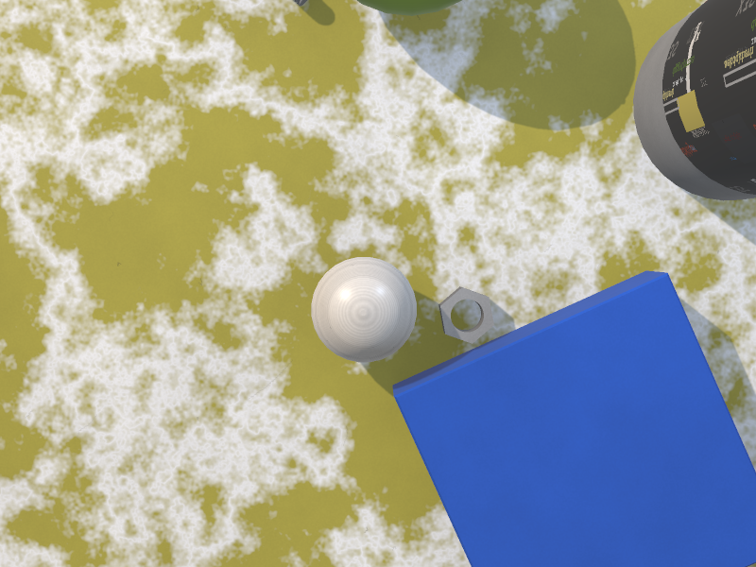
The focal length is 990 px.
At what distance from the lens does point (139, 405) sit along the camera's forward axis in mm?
395

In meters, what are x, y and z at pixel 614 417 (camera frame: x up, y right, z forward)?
(-0.049, 0.087, 0.365)

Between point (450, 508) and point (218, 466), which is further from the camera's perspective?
point (218, 466)

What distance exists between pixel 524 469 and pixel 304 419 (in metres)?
0.090

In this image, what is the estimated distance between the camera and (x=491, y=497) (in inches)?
14.40

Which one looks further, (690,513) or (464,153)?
(464,153)

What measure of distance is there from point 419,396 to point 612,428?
0.072 meters

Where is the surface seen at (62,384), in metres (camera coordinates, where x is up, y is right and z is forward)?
(-0.040, -0.126, 0.395)

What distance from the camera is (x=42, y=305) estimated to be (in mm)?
394

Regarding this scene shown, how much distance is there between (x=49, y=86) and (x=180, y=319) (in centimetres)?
10.5

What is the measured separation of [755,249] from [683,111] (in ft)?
0.294

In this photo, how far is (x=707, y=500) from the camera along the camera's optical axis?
0.366 metres

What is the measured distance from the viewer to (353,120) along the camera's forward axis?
39.1 cm

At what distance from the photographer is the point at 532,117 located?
1.283 ft

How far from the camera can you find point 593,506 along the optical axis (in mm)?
366

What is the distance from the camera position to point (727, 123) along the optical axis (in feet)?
0.985
